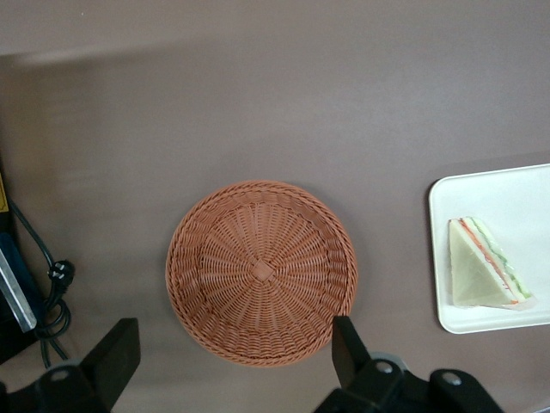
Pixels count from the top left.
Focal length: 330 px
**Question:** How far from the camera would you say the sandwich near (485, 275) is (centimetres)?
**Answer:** 49.8 cm.

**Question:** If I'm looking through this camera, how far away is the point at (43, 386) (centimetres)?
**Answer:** 9.6 cm.

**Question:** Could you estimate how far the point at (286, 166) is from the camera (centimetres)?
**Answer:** 54.2 cm.

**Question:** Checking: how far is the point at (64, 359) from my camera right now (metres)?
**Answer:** 0.584 m.

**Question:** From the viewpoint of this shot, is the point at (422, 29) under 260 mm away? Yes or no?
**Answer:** No.

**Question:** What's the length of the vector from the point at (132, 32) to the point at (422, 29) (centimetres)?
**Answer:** 45.6 cm.

